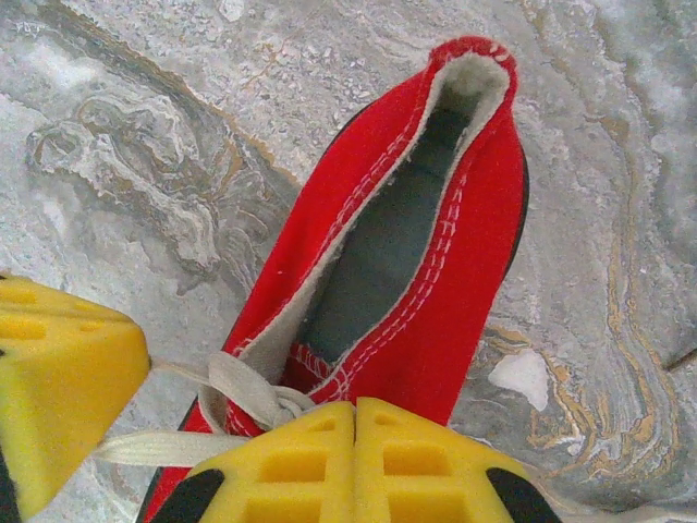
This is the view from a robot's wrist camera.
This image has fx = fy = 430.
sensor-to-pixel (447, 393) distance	0.117 metres
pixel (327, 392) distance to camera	0.107 metres
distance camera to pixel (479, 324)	0.112 metres
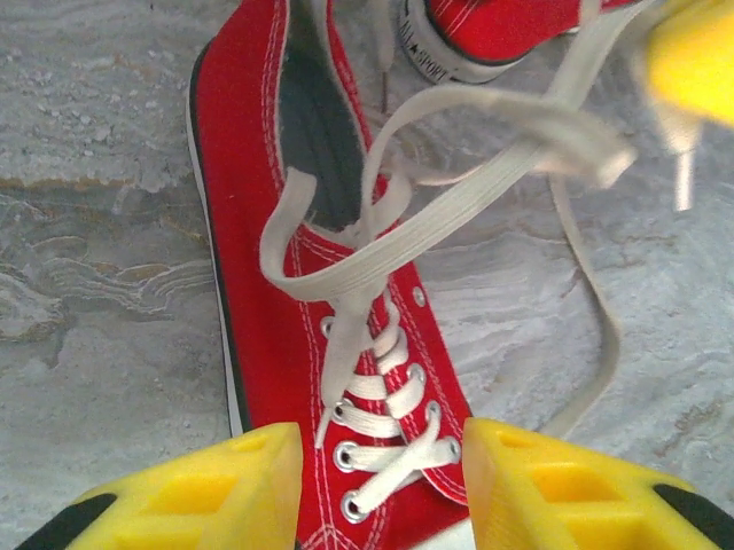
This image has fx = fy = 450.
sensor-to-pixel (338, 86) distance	0.150 metres
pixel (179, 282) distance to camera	0.173 metres
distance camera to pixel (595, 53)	0.099 metres
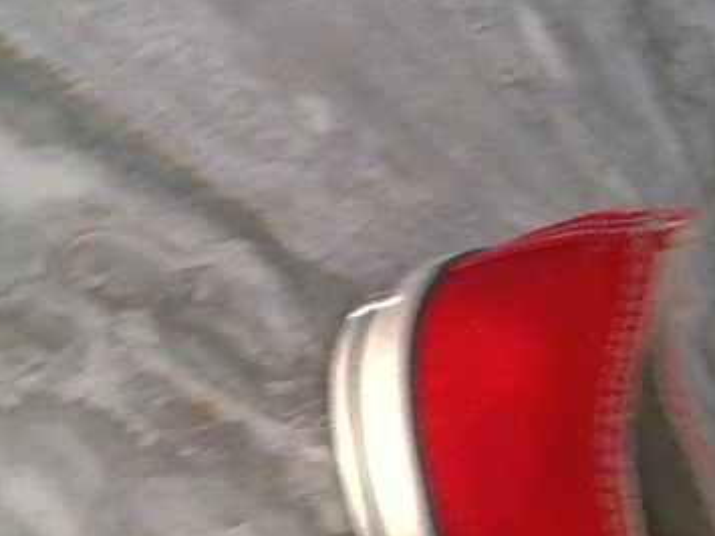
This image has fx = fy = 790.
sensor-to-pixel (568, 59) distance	0.292 metres
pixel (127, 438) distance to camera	0.147 metres
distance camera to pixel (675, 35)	0.357 metres
